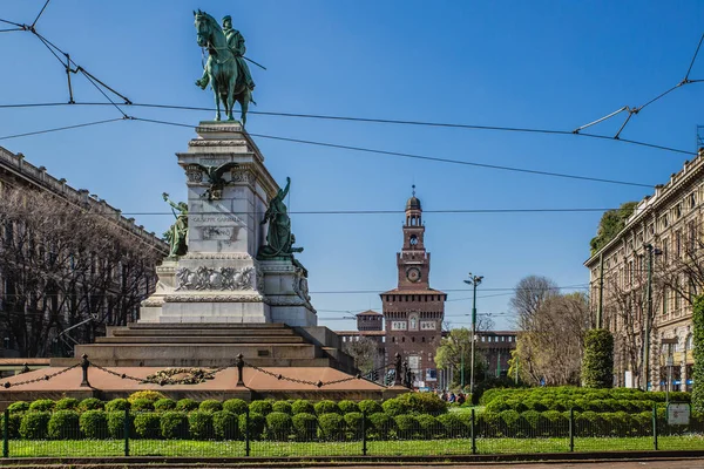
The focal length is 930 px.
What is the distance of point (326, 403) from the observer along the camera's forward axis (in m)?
25.0

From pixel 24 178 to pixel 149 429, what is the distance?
5094cm

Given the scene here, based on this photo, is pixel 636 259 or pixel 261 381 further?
pixel 636 259

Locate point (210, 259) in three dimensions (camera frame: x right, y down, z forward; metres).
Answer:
(-5.14, 0.92, 33.75)

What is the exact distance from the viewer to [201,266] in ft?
110

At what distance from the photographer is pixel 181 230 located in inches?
1416

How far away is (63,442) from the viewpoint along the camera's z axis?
2178 cm

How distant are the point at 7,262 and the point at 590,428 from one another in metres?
42.4

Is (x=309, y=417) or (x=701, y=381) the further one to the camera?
(x=701, y=381)

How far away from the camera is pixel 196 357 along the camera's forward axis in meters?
31.0

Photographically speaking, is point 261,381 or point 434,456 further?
point 261,381

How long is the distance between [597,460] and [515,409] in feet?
18.8

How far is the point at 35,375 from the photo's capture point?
29.9 metres

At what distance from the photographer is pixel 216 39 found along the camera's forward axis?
3541 cm

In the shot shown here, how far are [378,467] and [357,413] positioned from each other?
3192 mm

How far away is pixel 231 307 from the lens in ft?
109

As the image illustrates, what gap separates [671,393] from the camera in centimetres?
3869

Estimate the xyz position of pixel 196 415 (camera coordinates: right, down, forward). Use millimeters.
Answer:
(-3782, 4410, 22578)

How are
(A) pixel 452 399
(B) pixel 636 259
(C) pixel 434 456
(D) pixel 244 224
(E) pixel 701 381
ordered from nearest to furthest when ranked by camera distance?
(C) pixel 434 456
(E) pixel 701 381
(D) pixel 244 224
(A) pixel 452 399
(B) pixel 636 259

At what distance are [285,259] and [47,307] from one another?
3923cm

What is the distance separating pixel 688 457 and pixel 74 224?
45753 millimetres

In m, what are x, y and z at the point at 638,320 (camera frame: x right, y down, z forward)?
(21.21, 6.38, 68.62)

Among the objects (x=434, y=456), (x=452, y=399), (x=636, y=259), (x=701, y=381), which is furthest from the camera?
(x=636, y=259)
